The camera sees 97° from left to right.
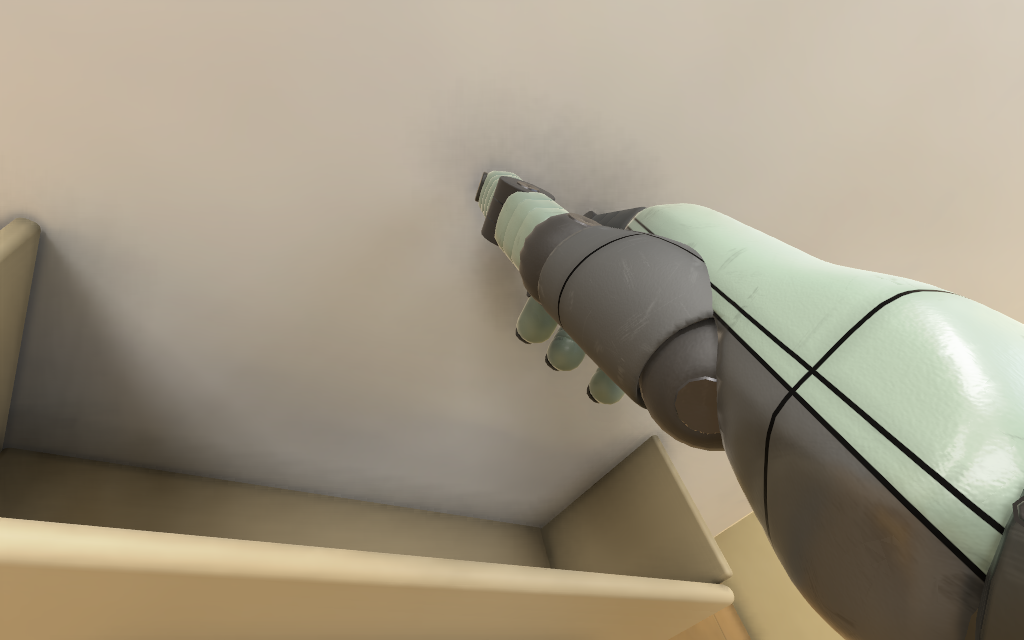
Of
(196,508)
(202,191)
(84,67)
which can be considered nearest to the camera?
(84,67)

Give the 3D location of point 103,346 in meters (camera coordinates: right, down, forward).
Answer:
(-0.198, 0.013, 0.221)

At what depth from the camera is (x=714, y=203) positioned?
0.799ft

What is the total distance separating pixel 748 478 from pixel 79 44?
228 millimetres

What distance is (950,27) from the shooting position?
8.24 inches

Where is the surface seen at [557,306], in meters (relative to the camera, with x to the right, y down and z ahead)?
(0.012, -0.003, 0.118)

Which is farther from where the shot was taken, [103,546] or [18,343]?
[18,343]

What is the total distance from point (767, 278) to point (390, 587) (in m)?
0.170

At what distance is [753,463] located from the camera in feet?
0.238

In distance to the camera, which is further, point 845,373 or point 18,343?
point 18,343

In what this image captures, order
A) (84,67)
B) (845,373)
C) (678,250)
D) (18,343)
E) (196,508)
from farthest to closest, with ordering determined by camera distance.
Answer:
1. (196,508)
2. (18,343)
3. (84,67)
4. (678,250)
5. (845,373)

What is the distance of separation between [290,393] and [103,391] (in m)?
0.089

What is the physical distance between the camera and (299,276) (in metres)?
0.220

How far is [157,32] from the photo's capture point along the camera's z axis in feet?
0.501

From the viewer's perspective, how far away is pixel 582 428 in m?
0.349

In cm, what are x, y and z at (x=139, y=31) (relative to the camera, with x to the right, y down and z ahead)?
(-12.4, -9.6, 15.1)

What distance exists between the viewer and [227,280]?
0.213m

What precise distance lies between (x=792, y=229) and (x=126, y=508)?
1.360 feet

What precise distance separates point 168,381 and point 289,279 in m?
0.094

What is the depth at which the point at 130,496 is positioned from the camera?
26.4 centimetres

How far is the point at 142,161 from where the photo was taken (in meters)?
0.175

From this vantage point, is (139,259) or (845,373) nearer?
(845,373)

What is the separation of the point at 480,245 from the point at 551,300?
0.117m
